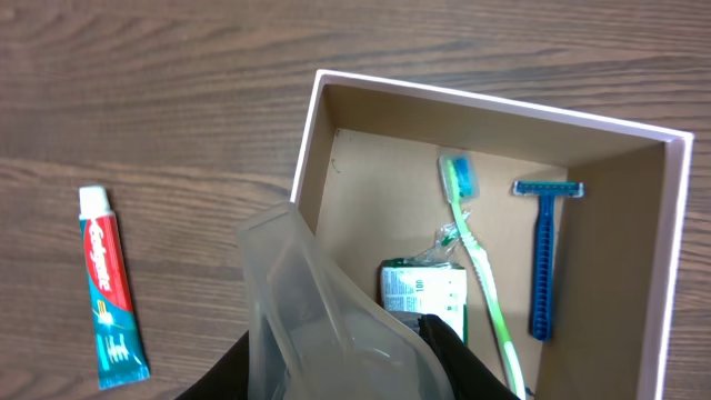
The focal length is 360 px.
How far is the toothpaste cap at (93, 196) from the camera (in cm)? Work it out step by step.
True size: about 2.3 cm
Edges: (93, 185), (95, 215)
Size in pixels = sqrt((95 - 93)^2 + (215 - 185)^2) = 30 px
Distance from the camera = focal length * true size / size in pixels = 360 * 2.3 / 30 = 27.6 cm
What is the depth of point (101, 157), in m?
0.283
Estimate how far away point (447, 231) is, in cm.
27.2
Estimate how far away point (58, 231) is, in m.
0.279
